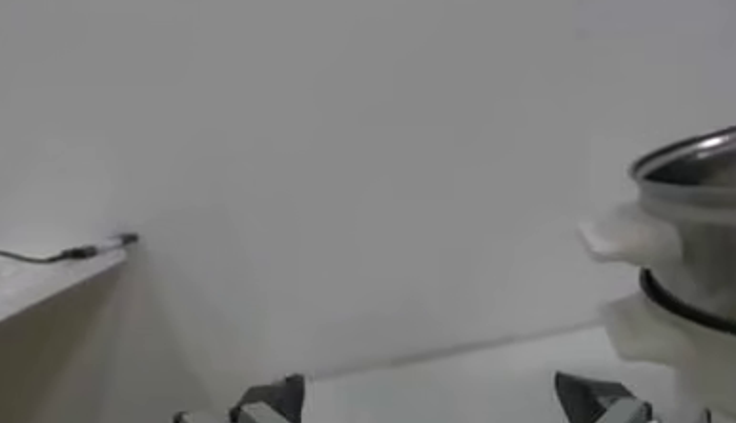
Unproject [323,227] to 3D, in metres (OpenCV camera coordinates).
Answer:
(-0.051, 0.019, 0.731)

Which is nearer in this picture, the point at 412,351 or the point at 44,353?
the point at 412,351

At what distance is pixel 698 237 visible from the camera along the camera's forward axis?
0.304 m

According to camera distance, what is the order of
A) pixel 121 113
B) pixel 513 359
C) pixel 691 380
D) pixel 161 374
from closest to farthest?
pixel 691 380
pixel 513 359
pixel 121 113
pixel 161 374

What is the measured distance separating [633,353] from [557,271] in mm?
368

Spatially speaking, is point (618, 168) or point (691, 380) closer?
point (691, 380)

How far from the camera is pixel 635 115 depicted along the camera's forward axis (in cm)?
67.1

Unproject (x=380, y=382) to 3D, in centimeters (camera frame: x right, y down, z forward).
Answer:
(1.5, 19.4, 70.7)

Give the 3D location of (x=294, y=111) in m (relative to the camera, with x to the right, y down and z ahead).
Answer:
(-0.081, -0.111, 0.711)

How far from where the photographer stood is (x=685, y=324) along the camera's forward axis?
0.324 m

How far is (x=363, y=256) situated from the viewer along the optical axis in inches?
28.82

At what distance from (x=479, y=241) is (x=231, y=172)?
0.295m

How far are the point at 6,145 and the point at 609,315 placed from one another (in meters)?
0.698

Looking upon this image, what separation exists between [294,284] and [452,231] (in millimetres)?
197

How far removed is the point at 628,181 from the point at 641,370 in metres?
0.213

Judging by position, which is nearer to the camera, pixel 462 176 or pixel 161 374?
pixel 462 176

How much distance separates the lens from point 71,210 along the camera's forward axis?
76.1 cm

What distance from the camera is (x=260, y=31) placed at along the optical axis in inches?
27.55

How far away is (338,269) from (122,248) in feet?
0.835

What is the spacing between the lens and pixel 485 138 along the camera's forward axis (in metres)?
0.693

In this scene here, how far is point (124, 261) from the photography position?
2.509 ft

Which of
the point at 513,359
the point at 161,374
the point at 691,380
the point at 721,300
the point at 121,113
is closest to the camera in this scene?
the point at 721,300

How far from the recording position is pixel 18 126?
2.463ft
